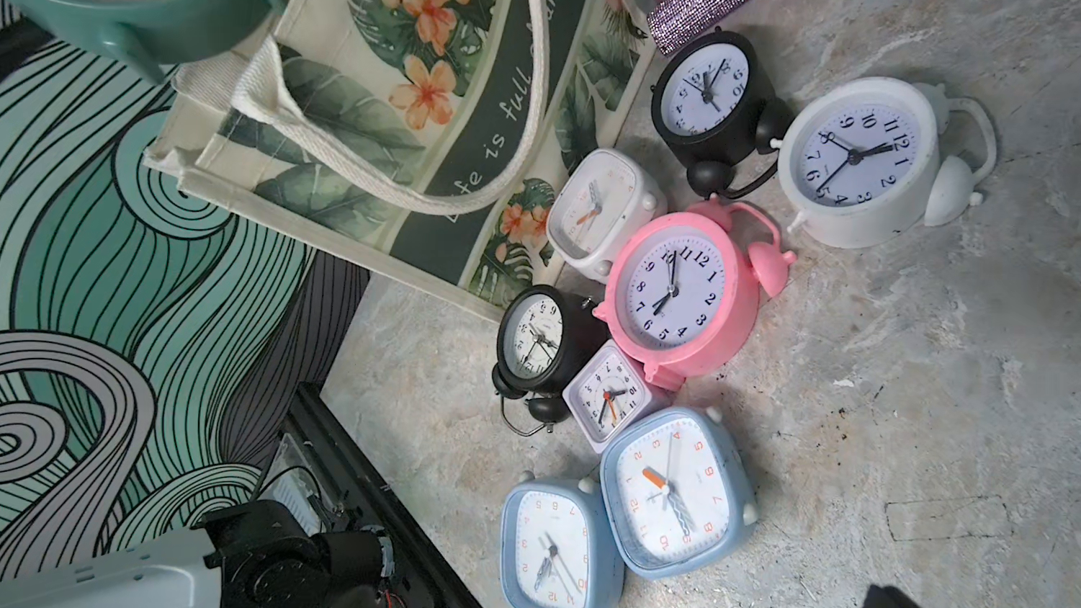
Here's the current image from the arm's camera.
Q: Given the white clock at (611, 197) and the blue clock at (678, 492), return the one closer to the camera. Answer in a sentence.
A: The blue clock is closest.
